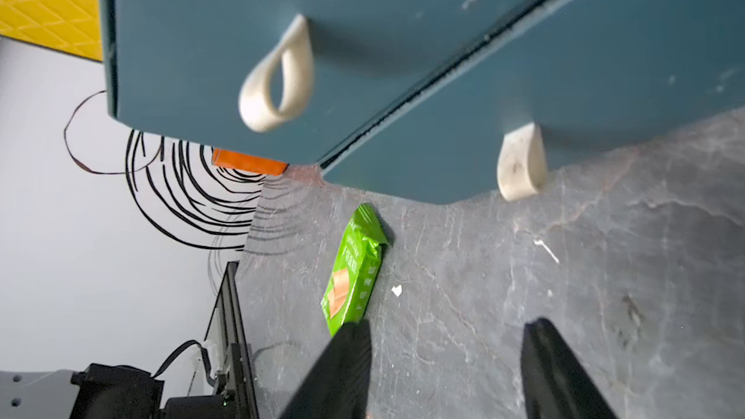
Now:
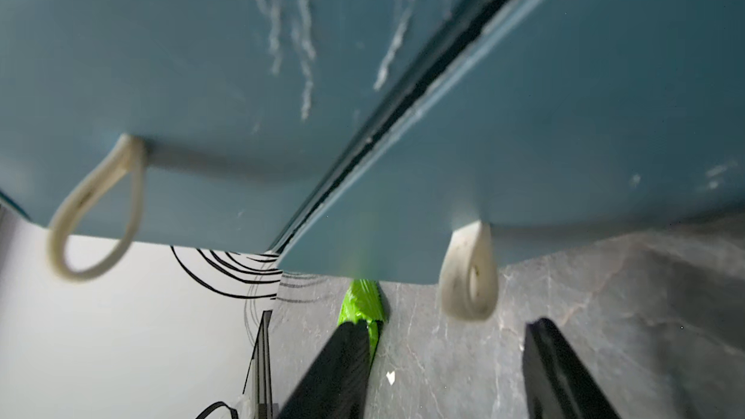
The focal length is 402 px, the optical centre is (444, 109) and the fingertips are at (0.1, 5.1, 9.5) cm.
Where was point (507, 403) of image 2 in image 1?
[521, 285]
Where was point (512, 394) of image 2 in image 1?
[527, 278]
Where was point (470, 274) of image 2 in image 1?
[532, 164]
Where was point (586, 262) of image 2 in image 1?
[598, 170]
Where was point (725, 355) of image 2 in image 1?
[709, 218]
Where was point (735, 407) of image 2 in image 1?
[714, 249]
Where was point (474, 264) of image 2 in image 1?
[535, 157]
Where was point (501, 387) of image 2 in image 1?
[516, 275]
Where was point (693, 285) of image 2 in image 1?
[687, 174]
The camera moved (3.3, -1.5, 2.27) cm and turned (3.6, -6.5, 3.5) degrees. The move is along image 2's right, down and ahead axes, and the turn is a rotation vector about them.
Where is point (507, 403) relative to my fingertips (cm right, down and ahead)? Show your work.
In image 1: (521, 285)
Lens distortion: small
Without the rotation = (521, 285) rotated by (-3.6, 6.5, -3.5) degrees = (585, 315)
Shift in y = 315 - 403 = -88 px
Pixels from centre = 315 - 109 = 206 px
Depth = (focal length × move down - pixels from centre × move ahead) / shift = (402 × (-1.5) - 206 × 2.27) / (-88) = (-603 - 467.62) / (-88) = -1070.62 / (-88) = 12.2 cm
Right of the camera ≈ 1.9 cm
Down from the camera ≈ 8.3 cm
Offset = (right, down, depth) - fingertips = (1.9, 8.3, 12.2) - (0.1, 5.1, 9.5) = (1.8, 3.2, 2.7) cm
Is that point where the fingertips would close? no
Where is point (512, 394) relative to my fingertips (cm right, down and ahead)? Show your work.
In image 1: (527, 278)
Lens distortion: small
Without the rotation = (527, 278) rotated by (-3.6, 6.5, -3.5) degrees = (591, 308)
Shift in y = 308 - 394 = -86 px
Pixels from centre = 308 - 109 = 199 px
Depth = (focal length × move down - pixels from centre × move ahead) / shift = (402 × (-1.5) - 199 × 2.27) / (-86) = (-603 - 451.73) / (-86) = -1054.73 / (-86) = 12.3 cm
Right of the camera ≈ 2.1 cm
Down from the camera ≈ 8.1 cm
Offset = (right, down, depth) - fingertips = (2.1, 8.1, 12.3) - (0.1, 5.1, 9.5) = (2.0, 3.0, 2.8) cm
Is that point where the fingertips would close? no
